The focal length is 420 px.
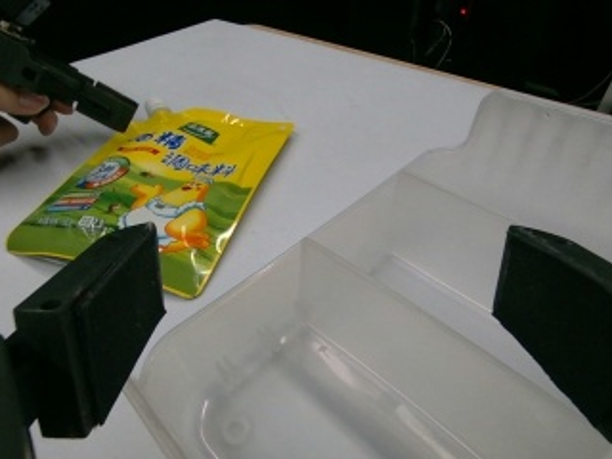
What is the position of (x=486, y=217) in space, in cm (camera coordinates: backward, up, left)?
(-19.8, 0.6, -8.5)

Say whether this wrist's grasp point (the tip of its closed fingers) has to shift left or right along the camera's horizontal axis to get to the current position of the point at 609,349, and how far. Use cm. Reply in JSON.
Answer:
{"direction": "right", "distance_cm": 4.6}

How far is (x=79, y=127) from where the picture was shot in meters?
0.403

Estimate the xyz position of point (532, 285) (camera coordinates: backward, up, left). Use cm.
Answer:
(-8.8, -1.2, -4.8)

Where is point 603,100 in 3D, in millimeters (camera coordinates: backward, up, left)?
(-1403, 429, -986)

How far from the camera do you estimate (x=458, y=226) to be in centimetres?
21.5

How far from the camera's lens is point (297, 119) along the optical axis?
40.3 centimetres

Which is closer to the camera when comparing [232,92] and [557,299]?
[557,299]

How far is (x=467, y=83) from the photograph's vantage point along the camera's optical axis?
45.4cm

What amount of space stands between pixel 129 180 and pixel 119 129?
2.60 inches

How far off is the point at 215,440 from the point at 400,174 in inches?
6.26

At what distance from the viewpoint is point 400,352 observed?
0.577ft

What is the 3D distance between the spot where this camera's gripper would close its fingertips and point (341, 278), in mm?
70

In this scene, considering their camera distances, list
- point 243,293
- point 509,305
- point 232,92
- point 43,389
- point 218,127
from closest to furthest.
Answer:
point 43,389 < point 509,305 < point 243,293 < point 218,127 < point 232,92

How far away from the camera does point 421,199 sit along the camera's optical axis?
0.222 metres

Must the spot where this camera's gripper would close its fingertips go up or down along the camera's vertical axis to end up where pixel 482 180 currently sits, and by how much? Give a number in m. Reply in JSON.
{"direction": "up", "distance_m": 0.036}

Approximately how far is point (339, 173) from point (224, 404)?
19.9cm

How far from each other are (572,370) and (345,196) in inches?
9.37

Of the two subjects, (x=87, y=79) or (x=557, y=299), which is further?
(x=87, y=79)

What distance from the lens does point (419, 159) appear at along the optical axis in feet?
0.819

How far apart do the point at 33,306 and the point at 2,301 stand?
9.18 inches

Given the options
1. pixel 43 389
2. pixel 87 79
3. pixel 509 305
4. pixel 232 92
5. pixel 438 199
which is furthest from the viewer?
pixel 232 92

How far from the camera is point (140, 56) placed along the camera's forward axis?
548 millimetres

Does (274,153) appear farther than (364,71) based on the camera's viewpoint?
No

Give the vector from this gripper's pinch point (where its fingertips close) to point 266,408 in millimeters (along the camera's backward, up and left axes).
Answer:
(-79, -76, 23)

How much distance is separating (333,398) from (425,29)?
187.2 centimetres

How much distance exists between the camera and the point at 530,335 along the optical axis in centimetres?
9.0
